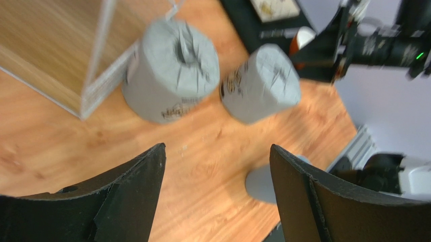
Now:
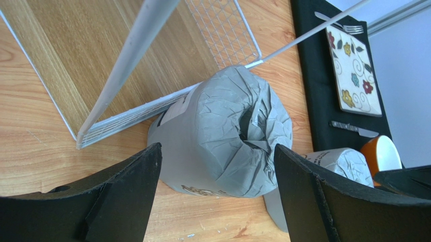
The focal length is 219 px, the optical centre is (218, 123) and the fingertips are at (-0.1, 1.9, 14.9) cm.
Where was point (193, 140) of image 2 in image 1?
[152, 76]
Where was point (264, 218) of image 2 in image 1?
[231, 120]
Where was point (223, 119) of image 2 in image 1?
[164, 56]
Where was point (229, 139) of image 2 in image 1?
[173, 66]
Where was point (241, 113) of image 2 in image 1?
[173, 46]
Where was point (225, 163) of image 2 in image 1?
[177, 80]
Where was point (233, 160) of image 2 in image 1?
[180, 76]
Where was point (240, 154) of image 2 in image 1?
[183, 71]
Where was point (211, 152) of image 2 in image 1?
[166, 78]
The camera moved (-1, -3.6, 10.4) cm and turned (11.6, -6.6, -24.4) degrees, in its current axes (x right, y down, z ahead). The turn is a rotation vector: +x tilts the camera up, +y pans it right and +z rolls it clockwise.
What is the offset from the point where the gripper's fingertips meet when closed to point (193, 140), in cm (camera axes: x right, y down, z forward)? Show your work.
Match in image 1: (152, 76)
Lens distortion: small
With the camera's turn undone = (152, 76) rotated by (-11.6, 6.6, 24.4) degrees = (194, 104)
Shift in y = 104 - 140 = -36 px
Pixels from centre = 104 - 123 = -19 px
Depth = (focal length * move down - pixels from centre * move ahead) / shift = (219 * (-3.6) - (-19) * 10.4) / (-36) = (-788.4 - (-197.6)) / (-36) = -590.8 / (-36) = 16.4 cm
Right of the camera = (x - centre x) * depth / focal length = (193 - 218) * 16.4 / 219 = -1.9 cm
Down from the camera = (y - centre y) * depth / focal length = (140 - 123) * 16.4 / 219 = 1.3 cm
From the fingertips = (right, down, depth) - fingertips = (-1.9, 1.3, 16.4) - (-0.1, 1.9, 14.9) = (-1.8, -0.6, 1.5) cm
Would the fingertips close on that exact spot? maybe
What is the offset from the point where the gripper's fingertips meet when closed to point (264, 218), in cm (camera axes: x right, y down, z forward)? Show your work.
Match in image 1: (231, 120)
Lens distortion: small
With the camera's turn undone = (231, 120) rotated by (-11.6, 6.6, 24.4) degrees = (247, 175)
Shift in y = 175 - 218 = -43 px
Pixels from centre = 175 - 123 = 52 px
Depth = (focal length * move down - pixels from centre * move ahead) / shift = (219 * (-3.6) - 52 * 10.4) / (-43) = (-788.4 - 540.8) / (-43) = -1329.2 / (-43) = 30.9 cm
Right of the camera: about 6.5 cm
Down from the camera: about 13.6 cm
From the fingertips = (right, down, depth) - fingertips = (6.5, 13.6, 30.9) - (-0.1, 1.9, 14.9) = (6.6, 11.7, 16.0) cm
Would the fingertips close on that exact spot? no
